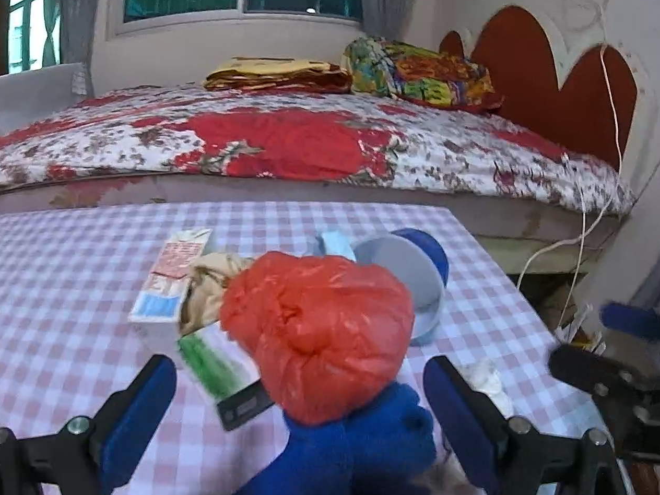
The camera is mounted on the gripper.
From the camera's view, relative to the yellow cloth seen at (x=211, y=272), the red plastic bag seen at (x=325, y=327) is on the right.
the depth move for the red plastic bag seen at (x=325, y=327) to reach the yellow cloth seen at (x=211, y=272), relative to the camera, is farther
